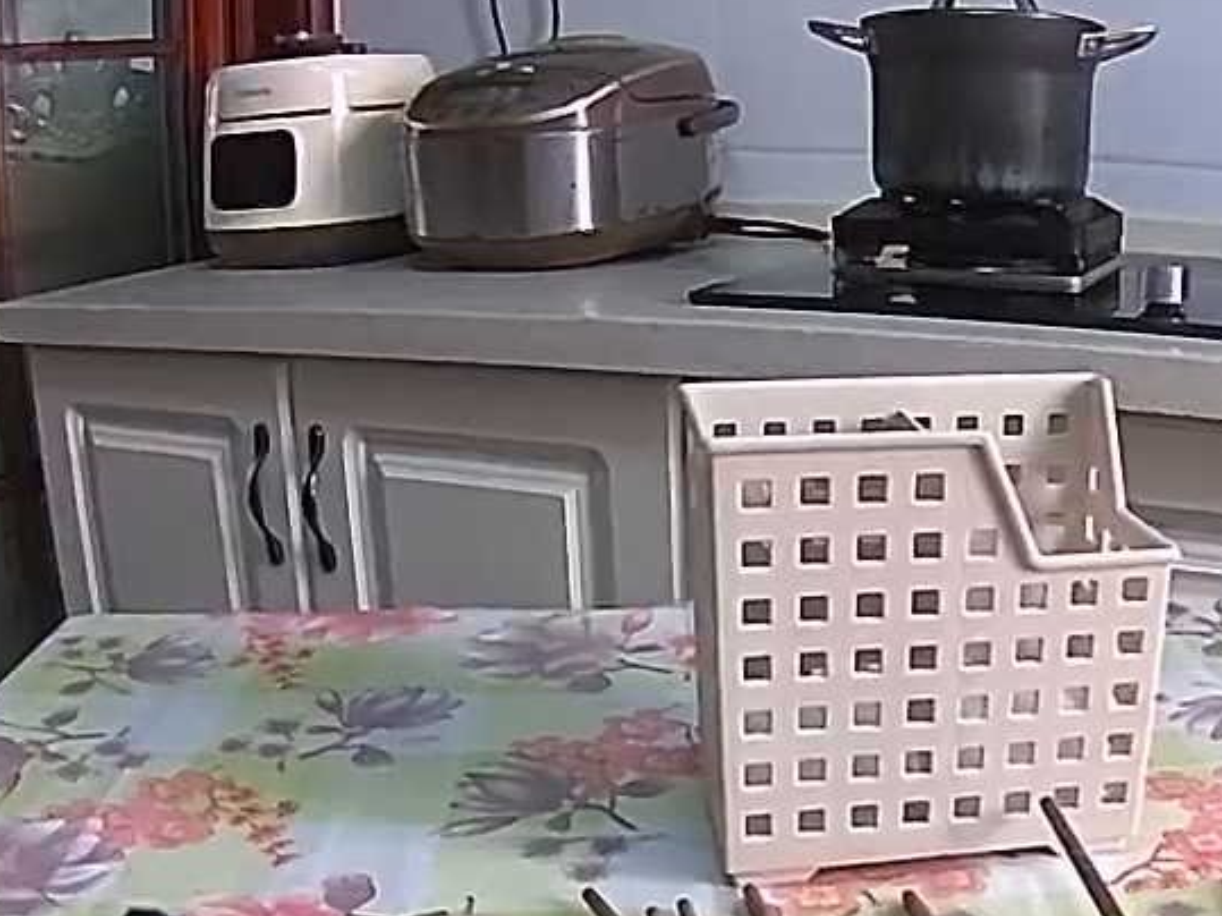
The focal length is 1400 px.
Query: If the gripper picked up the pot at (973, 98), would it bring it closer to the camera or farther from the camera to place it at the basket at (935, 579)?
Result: closer
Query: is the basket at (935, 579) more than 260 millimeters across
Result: no
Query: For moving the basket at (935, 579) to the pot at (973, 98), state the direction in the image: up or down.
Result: up
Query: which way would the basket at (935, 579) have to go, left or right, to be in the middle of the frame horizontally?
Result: left
